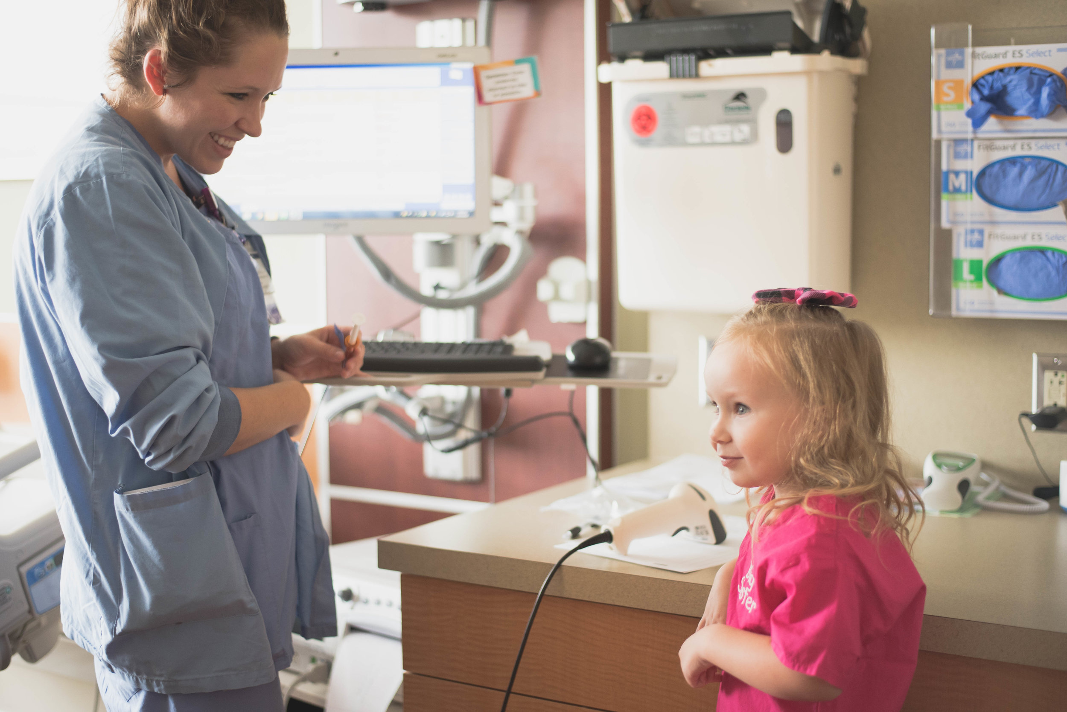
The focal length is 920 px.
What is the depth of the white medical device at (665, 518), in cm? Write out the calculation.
Opposite edges: (603, 527), (718, 513)
Real span ≈ 14.4 cm
Span in the image = sqrt((718 - 603)^2 + (527 - 513)^2) = 116 px
Depth = focal length * real span / span in the image = 920 * 14.4 / 116 = 114.2 cm
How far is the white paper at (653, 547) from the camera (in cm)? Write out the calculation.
Opposite edges: (582, 552), (740, 517)
Real span ≈ 19.6 cm
Span in the image = sqrt((740 - 582)^2 + (552 - 517)^2) = 162 px
Depth = focal length * real span / span in the image = 920 * 19.6 / 162 = 111.3 cm
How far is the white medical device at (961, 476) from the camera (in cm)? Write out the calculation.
Opposite edges: (921, 498), (1045, 500)
Real span ≈ 17.8 cm
Span in the image = sqrt((1045 - 921)^2 + (500 - 498)^2) = 124 px
Depth = focal length * real span / span in the image = 920 * 17.8 / 124 = 132.1 cm
